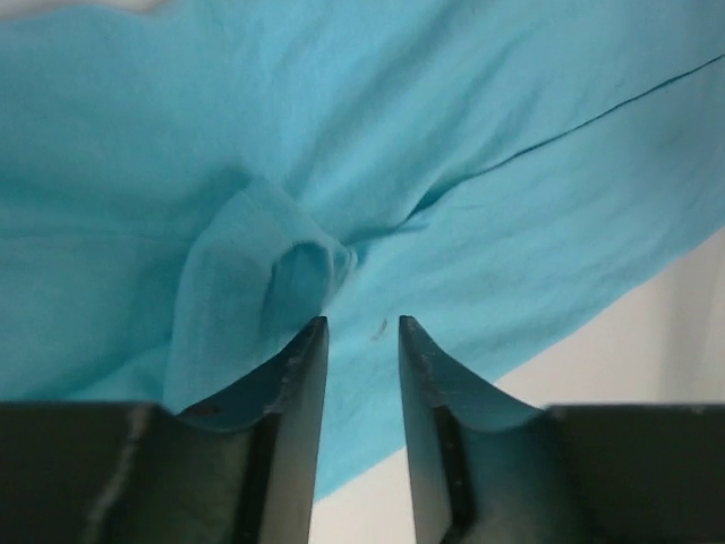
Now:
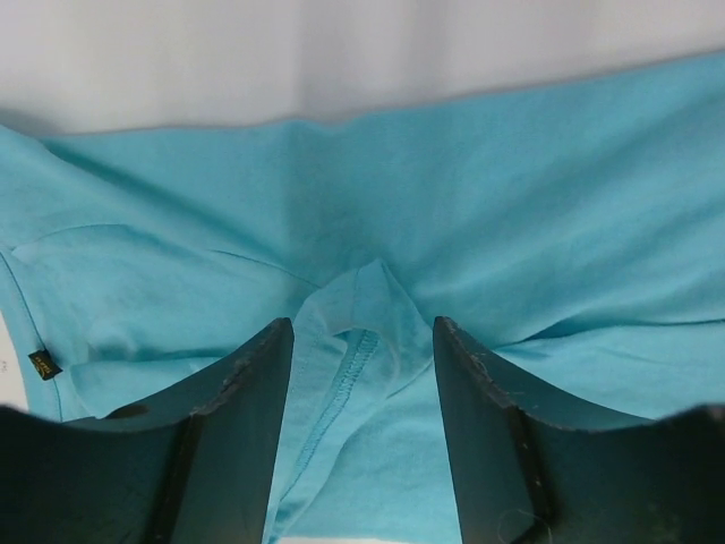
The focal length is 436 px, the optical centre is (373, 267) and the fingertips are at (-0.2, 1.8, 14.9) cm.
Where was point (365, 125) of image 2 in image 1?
[196, 12]
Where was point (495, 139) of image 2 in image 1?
[336, 21]
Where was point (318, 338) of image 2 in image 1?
[233, 283]
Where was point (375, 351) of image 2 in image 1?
[296, 277]
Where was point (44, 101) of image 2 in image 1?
out of view
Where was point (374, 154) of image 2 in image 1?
[216, 49]
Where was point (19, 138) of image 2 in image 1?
out of view
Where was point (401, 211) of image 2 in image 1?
[260, 116]
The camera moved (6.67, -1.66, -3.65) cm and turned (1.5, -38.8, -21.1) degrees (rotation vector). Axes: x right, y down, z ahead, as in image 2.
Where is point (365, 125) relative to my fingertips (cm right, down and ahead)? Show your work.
Same point in image 1: (196, 12)
Lens distortion: small
Without the rotation = (196, 12) rotated by (-1.5, 38.8, 21.1) degrees = (603, 27)
Disparity in x = 603 - 365 = 238 px
Pixels from centre = 603 - 373 = 230 px
Depth = (focal length * move right - pixels from centre * move ahead) / disparity = (436 * 6.67 - 230 * (-3.65)) / 238 = (2908.12 - (-839.5)) / 238 = 3747.62 / 238 = 15.7 cm
Right of the camera = (x - centre x) * depth / focal length = (365 - 373) * 15.7 / 436 = -0.3 cm
Down from the camera = (y - centre y) * depth / focal length = (125 - 267) * 15.7 / 436 = -5.1 cm
Offset = (right, down, depth) - fingertips = (-0.3, -5.1, 15.7) - (-0.2, 1.8, 14.9) = (-0.1, -6.9, 0.8) cm
Would closing now pinch that exact spot? no
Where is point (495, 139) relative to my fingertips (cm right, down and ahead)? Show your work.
Same point in image 1: (336, 21)
Lens distortion: small
Without the rotation = (336, 21) rotated by (-1.5, 38.8, 21.1) degrees = (786, 36)
Disparity in x = 786 - 495 = 291 px
Pixels from centre = 786 - 373 = 413 px
Depth = (focal length * move right - pixels from centre * move ahead) / disparity = (436 * 6.67 - 413 * (-3.65)) / 291 = (2908.12 - (-1507.45)) / 291 = 4415.57 / 291 = 15.2 cm
Right of the camera = (x - centre x) * depth / focal length = (495 - 373) * 15.2 / 436 = 4.3 cm
Down from the camera = (y - centre y) * depth / focal length = (139 - 267) * 15.2 / 436 = -4.5 cm
Offset = (right, down, depth) - fingertips = (4.3, -4.5, 15.2) - (-0.2, 1.8, 14.9) = (4.5, -6.3, 0.3) cm
Would closing now pinch that exact spot? no
